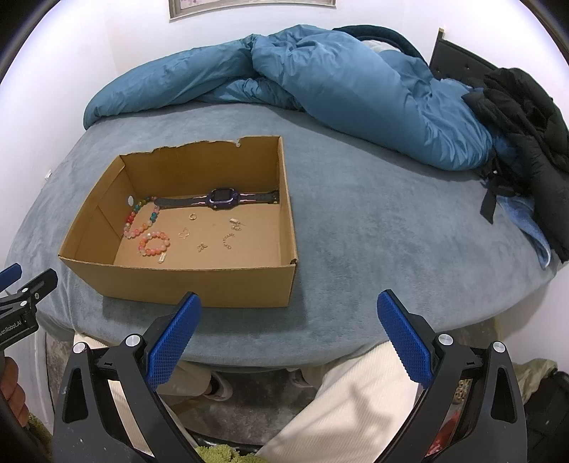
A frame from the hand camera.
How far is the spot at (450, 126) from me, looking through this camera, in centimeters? about 43.3 cm
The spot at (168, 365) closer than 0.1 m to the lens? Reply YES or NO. YES
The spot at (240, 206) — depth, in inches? about 14.1 in
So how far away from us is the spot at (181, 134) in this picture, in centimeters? about 51.0 cm
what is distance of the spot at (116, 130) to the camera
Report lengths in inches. about 21.3 in
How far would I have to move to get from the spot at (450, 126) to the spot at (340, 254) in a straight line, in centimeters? about 51.1 cm
